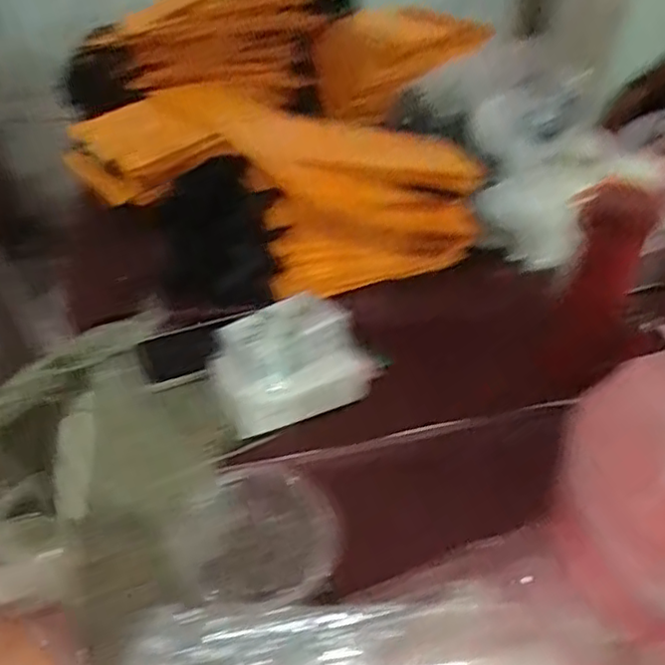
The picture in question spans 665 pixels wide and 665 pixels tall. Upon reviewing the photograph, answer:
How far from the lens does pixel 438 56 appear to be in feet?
3.692

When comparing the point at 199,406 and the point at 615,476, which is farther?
the point at 199,406

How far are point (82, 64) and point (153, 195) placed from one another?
0.471 m

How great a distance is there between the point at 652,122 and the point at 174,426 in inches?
60.17

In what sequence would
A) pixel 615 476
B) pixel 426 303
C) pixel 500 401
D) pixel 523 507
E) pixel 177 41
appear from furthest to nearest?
pixel 177 41, pixel 426 303, pixel 500 401, pixel 523 507, pixel 615 476

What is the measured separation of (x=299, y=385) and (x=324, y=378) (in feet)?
0.086

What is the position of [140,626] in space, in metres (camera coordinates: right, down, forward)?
(-0.113, 0.174, 0.373)

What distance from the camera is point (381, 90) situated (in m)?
1.133

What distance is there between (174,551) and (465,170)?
1.807ft

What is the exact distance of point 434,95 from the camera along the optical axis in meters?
1.030

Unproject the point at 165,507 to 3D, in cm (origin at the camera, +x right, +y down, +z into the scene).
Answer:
(-14.4, 15.0, 54.3)

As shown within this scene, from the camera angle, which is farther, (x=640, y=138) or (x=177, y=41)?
(x=640, y=138)

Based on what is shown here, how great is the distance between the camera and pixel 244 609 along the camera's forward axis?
1.311ft

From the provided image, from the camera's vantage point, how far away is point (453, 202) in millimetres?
803

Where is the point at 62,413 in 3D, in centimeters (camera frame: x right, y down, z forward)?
(-30.0, 9.0, 70.0)

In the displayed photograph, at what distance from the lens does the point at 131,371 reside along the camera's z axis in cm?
69.1

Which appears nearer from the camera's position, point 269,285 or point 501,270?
point 269,285

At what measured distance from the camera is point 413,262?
82.6 centimetres

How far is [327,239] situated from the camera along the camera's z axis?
746 mm

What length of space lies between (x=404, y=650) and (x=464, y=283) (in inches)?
21.51

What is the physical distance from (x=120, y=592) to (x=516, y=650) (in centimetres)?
29.4

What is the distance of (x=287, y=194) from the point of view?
69.6cm

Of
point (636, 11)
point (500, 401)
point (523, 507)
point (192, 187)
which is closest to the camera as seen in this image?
point (523, 507)
